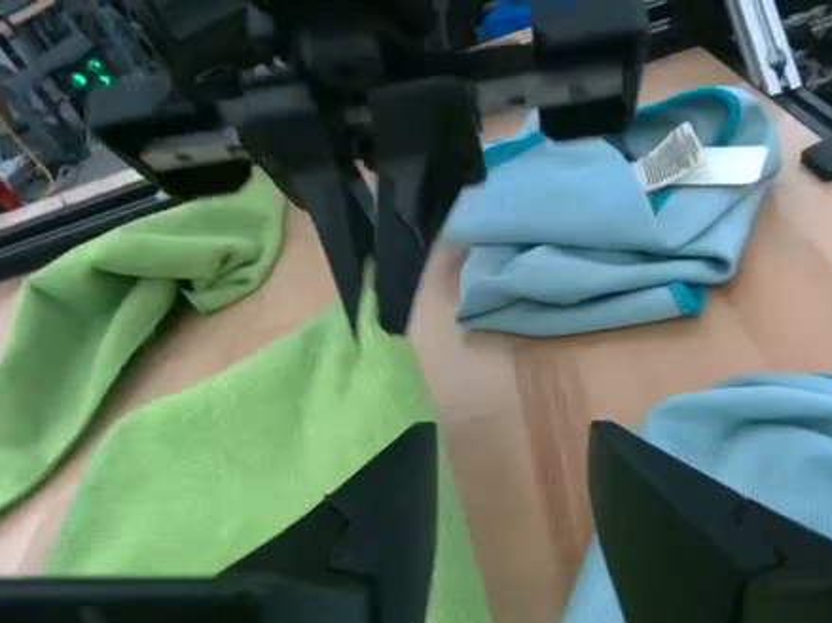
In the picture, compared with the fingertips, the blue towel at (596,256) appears higher.
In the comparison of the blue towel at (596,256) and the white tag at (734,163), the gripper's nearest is the blue towel.
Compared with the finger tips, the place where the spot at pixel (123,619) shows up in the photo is lower.
